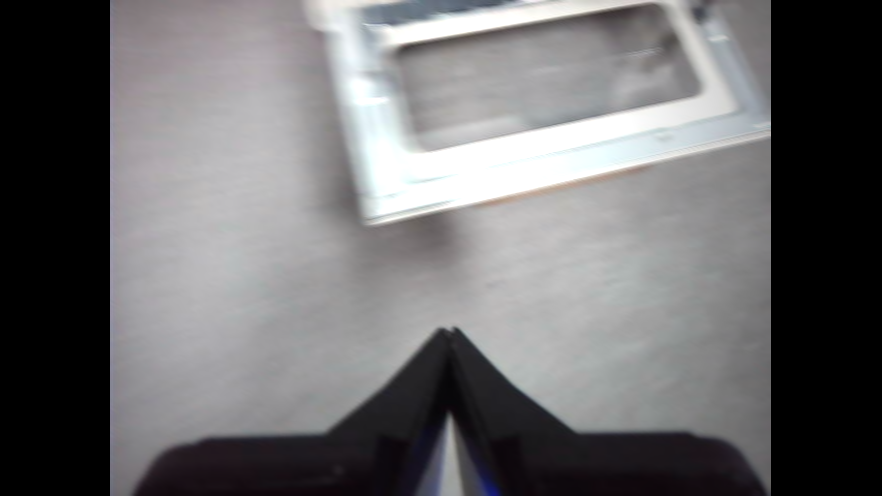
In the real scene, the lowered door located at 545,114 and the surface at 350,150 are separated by 15.7 cm, point to point.
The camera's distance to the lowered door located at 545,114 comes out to 37.7 cm.
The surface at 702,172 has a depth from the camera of 37.4 cm.
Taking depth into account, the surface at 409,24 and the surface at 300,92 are 9.7 cm apart.
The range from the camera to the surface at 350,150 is 35.3 cm.
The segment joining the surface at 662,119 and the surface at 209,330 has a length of 34.1 cm.
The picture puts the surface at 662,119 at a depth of 33.6 cm.
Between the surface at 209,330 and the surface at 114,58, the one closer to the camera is the surface at 209,330.
